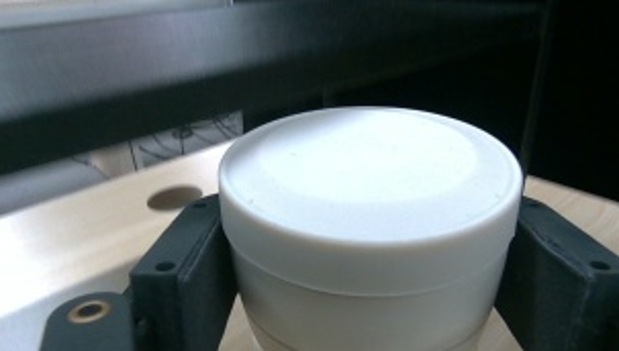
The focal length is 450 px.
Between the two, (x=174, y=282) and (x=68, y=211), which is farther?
(x=68, y=211)

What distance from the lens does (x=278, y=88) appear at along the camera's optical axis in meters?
0.166

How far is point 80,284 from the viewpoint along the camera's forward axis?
1.143ft

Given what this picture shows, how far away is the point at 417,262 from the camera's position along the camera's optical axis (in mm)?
66

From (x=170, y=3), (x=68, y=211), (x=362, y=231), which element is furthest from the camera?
(x=170, y=3)

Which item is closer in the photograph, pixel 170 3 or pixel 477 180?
pixel 477 180

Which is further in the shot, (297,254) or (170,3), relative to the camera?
(170,3)

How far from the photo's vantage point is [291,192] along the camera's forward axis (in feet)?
0.248

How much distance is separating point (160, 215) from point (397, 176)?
0.397 metres

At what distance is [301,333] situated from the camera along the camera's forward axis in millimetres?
75

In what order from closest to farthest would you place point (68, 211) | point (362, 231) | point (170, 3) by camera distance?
point (362, 231), point (68, 211), point (170, 3)

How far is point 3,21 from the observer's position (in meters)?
1.110

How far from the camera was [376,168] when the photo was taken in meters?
0.082

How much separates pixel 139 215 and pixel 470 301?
1.369 feet

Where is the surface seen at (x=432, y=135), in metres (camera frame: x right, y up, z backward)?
(0.026, 0.008, -0.094)

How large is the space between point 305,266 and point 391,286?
14mm

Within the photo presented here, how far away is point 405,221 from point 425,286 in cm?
1.1

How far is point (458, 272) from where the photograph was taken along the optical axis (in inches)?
2.76

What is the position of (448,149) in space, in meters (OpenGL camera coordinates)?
(0.028, 0.005, -0.088)

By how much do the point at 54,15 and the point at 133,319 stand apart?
4.411ft

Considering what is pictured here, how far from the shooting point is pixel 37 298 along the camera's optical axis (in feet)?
1.101

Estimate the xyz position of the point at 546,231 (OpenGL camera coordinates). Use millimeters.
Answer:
(45, -11, -81)

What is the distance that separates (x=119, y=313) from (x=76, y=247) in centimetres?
37.8
